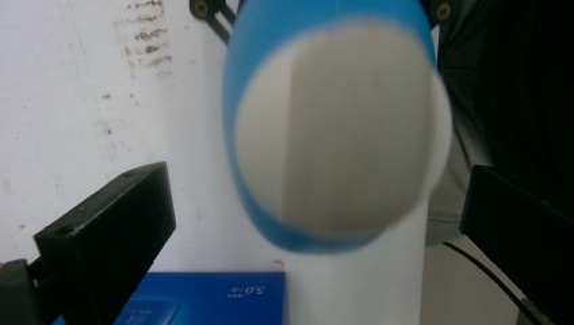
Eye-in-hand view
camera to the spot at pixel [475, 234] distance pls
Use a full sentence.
Seen from the camera, the spot at pixel [475, 234] lies at a depth of 8.9 cm.
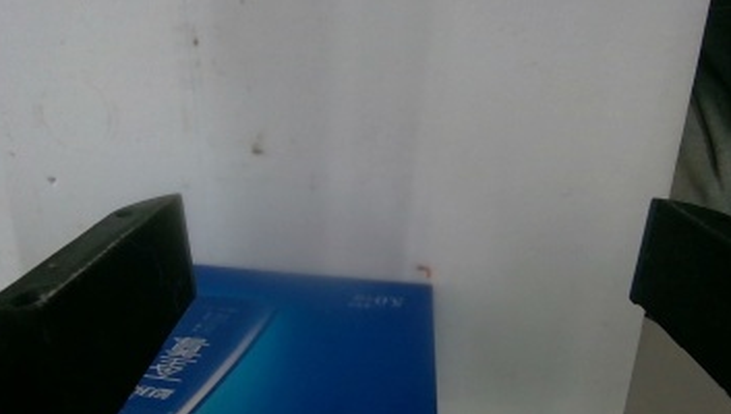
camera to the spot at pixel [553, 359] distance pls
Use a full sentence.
Seen from the camera, the spot at pixel [553, 359] lies at a depth of 31.4 cm.
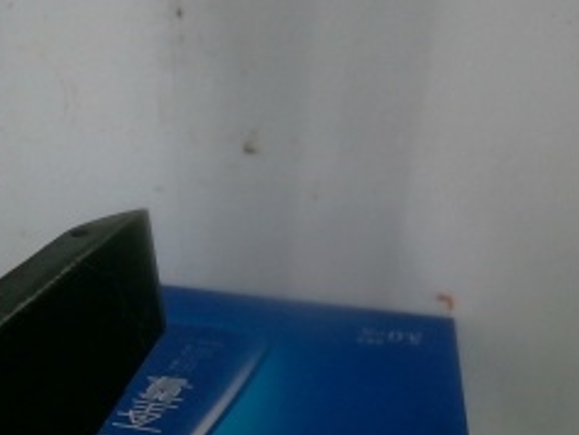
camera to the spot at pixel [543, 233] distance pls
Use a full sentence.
Seen from the camera, the spot at pixel [543, 233] lies at a depth of 26.6 cm.
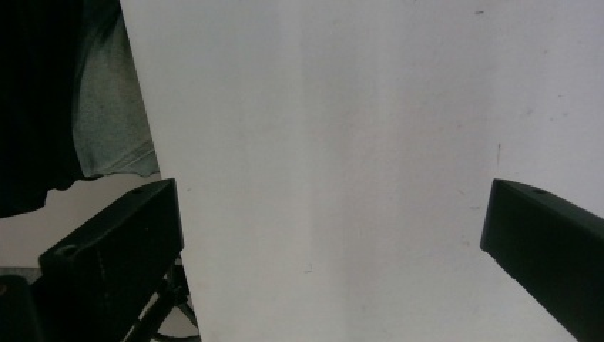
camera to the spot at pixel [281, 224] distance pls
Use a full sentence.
Seen from the camera, the spot at pixel [281, 224] lies at a depth of 22.9 cm.
